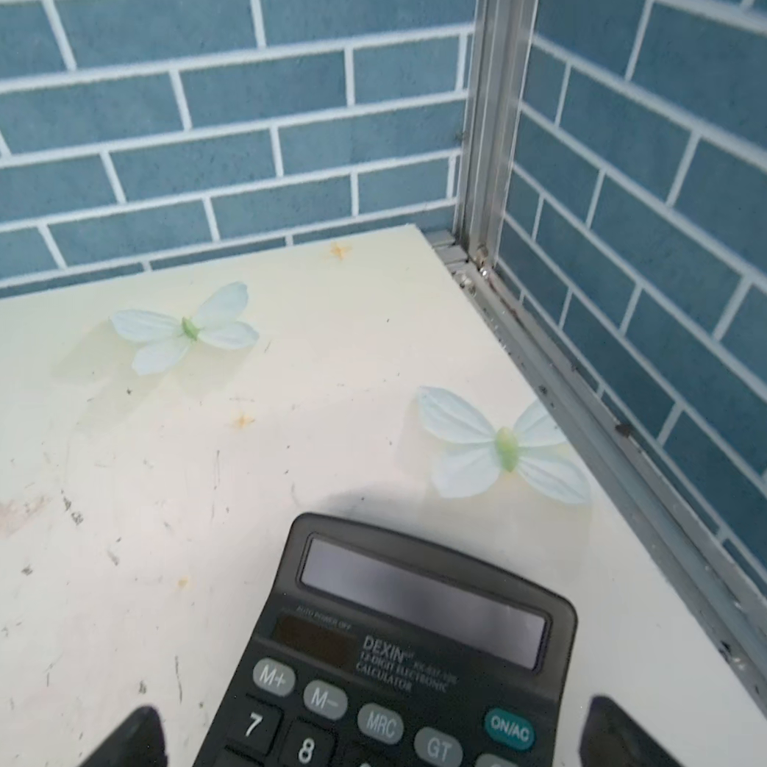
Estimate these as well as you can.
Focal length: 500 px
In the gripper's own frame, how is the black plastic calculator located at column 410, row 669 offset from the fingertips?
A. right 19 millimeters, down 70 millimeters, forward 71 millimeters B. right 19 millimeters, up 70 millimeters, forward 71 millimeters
A
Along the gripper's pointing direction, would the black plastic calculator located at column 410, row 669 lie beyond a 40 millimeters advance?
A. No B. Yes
B
